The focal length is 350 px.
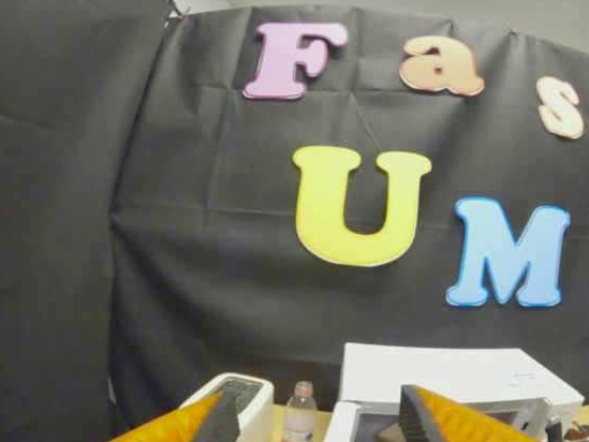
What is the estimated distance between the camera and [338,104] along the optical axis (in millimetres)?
914

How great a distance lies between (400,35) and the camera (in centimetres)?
92.9

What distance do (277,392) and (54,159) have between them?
2.857ft

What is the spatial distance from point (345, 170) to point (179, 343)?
2.288 ft

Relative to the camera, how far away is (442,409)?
0.112 m

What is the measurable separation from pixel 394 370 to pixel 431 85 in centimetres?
86.4

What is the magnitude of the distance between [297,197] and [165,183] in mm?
366

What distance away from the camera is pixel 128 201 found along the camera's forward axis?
0.887 metres

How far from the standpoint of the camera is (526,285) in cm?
74.5

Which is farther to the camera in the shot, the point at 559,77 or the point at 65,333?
the point at 559,77

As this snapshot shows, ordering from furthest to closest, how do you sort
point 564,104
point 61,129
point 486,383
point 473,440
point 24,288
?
point 564,104
point 61,129
point 24,288
point 486,383
point 473,440

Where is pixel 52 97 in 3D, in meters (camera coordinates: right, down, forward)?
(-0.581, -0.344, 0.616)

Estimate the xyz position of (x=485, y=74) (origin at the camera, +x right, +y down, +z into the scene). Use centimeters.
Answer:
(57.8, -52.7, 85.2)

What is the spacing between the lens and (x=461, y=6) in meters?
1.812

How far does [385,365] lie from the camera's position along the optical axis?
575 mm

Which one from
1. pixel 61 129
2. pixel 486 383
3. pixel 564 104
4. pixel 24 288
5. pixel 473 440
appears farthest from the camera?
pixel 564 104

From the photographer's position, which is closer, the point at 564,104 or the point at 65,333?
the point at 65,333

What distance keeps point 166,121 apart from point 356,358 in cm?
86.0

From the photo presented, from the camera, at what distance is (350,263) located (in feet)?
2.671

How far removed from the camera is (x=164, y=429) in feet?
0.326

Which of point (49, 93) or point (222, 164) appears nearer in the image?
point (49, 93)

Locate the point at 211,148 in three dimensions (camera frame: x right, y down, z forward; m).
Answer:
(-0.229, -0.228, 0.910)

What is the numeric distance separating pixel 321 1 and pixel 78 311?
283.5cm
